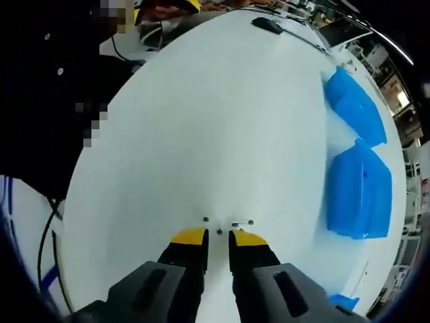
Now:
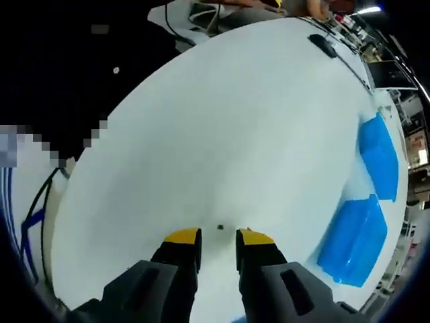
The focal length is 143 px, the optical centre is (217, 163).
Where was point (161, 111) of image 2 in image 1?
[130, 125]
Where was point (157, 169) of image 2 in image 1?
[138, 177]
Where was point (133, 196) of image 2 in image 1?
[123, 210]
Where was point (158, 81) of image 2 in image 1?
[123, 101]
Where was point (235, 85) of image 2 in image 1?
[190, 84]
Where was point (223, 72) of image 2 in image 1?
[177, 76]
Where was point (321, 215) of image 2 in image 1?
[313, 177]
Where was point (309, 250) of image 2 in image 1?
[314, 215]
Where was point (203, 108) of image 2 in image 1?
[166, 112]
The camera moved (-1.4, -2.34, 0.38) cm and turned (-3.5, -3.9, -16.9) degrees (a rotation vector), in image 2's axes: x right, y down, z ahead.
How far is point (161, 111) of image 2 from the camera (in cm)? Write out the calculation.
Same point in image 1: (130, 125)
Lens distortion: too large to triangulate
Depth ≈ 14.7 cm
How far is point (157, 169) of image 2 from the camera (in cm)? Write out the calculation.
Same point in image 1: (138, 177)
Lens distortion: too large to triangulate
Depth ≈ 13.8 cm
